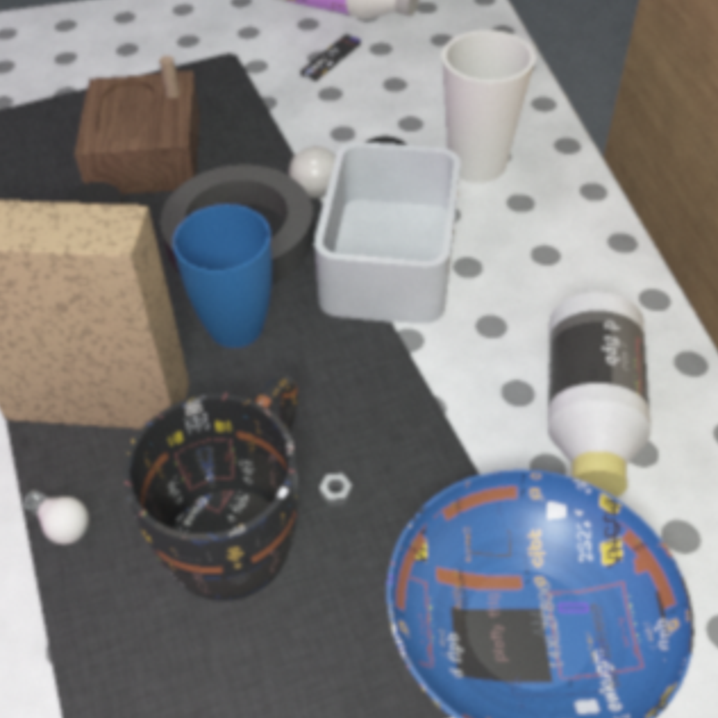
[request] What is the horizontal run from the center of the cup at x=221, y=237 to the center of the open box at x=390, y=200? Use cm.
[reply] 13
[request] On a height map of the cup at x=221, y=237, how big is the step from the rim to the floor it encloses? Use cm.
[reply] 8
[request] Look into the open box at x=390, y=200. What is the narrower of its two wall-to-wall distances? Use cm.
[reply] 8
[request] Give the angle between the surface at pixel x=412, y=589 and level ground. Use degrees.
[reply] 43
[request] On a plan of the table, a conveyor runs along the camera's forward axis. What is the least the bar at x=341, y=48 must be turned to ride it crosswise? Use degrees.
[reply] 55
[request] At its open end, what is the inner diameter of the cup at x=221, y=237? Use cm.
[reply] 6
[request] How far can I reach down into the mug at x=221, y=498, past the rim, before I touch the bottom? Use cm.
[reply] 8
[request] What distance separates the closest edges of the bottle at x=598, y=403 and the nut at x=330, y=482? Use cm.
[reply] 12
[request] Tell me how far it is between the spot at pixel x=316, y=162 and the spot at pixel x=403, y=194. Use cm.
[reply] 7
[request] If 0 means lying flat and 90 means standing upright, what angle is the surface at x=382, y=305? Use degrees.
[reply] 90
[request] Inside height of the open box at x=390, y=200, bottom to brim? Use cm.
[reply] 5
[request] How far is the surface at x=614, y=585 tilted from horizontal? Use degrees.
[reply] 31
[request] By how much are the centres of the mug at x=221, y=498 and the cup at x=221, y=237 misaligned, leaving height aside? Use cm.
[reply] 17
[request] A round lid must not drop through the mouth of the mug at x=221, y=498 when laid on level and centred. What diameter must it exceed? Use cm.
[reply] 8
